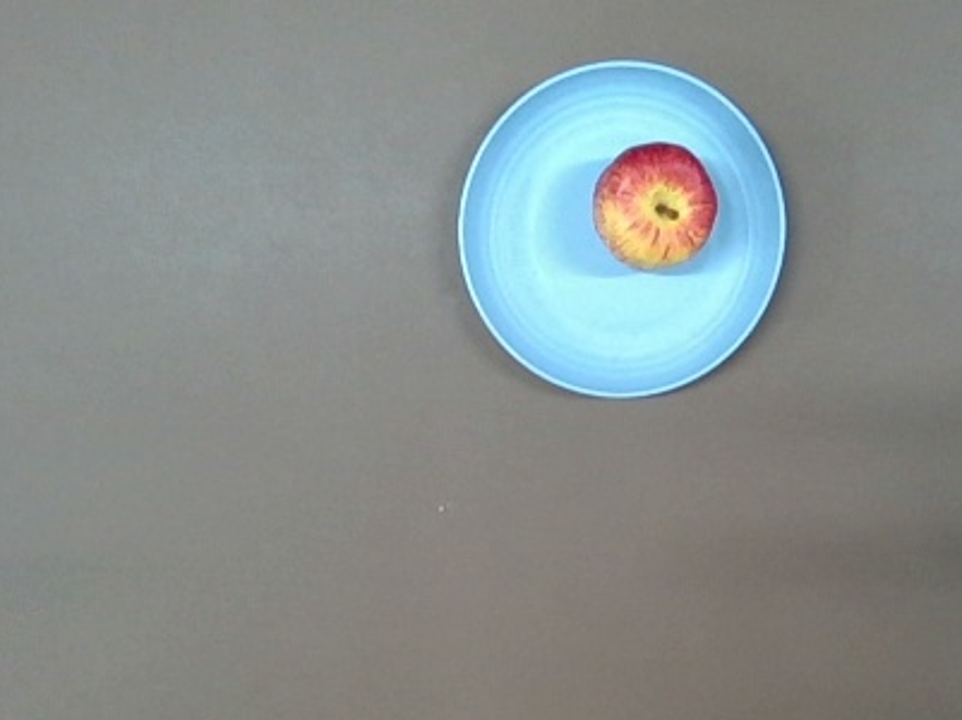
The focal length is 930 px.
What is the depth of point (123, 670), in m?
0.662
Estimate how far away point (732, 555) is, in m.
0.634
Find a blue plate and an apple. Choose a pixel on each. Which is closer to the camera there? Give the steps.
Blue plate: at (598, 325), depth: about 59.4 cm
Apple: at (658, 202), depth: about 52.5 cm
Depths: 52.5 < 59.4
Closer to the camera: apple
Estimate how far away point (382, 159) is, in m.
0.584
